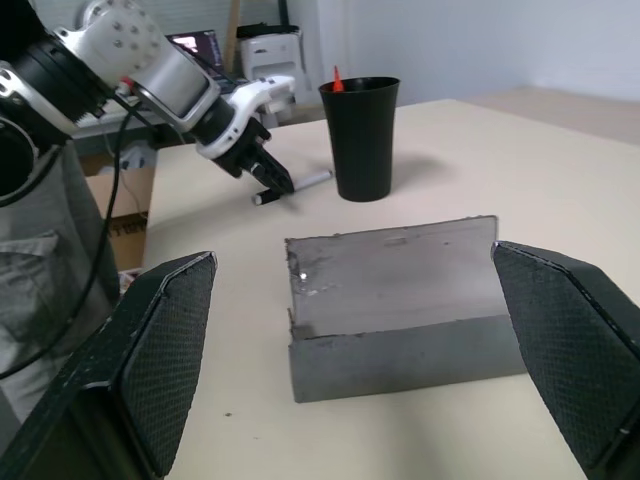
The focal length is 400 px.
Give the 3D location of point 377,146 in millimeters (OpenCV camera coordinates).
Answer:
(61, -89, 392)

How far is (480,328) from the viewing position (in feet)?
0.668

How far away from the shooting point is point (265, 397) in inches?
8.37

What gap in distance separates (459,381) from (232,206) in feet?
1.020

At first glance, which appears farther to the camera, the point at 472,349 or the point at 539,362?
the point at 472,349

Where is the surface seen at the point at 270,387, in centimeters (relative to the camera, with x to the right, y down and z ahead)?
(-2.5, 8.5, 21.8)

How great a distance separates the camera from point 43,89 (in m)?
0.289

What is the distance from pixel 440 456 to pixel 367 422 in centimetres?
3.6

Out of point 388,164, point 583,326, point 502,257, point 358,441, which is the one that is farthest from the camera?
point 388,164

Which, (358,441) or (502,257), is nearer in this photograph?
(502,257)

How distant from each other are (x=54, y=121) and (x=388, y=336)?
294 millimetres

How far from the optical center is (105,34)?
29.4 cm

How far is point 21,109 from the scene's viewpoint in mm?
288

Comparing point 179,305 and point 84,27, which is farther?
point 84,27

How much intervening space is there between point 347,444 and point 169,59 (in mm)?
321

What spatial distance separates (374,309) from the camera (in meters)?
0.261

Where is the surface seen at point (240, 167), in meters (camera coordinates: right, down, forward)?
(-0.078, -0.070, 0.408)

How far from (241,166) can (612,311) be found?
37.5cm

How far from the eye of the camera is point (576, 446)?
0.069 meters

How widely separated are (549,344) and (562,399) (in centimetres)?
1.0

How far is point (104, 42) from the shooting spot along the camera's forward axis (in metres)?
0.296

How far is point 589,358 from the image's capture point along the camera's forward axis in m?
0.066

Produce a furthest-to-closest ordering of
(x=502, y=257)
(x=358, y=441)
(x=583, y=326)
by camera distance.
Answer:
(x=358, y=441), (x=502, y=257), (x=583, y=326)
